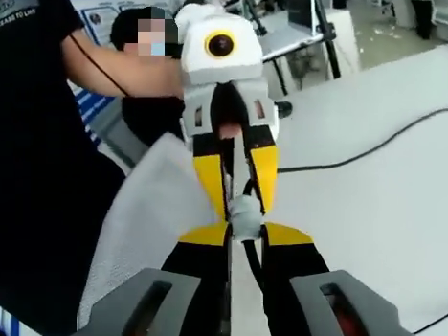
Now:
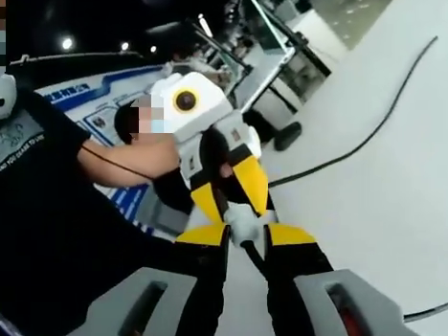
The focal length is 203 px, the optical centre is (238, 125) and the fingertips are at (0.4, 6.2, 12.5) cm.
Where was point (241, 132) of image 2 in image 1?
[266, 109]
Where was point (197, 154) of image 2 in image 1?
[207, 109]
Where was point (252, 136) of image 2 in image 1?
[276, 118]
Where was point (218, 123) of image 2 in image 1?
[241, 84]
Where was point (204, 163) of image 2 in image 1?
[213, 124]
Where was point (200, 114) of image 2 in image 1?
[228, 65]
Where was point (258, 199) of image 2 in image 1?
[269, 196]
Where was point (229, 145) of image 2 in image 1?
[249, 117]
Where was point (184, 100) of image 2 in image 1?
[219, 43]
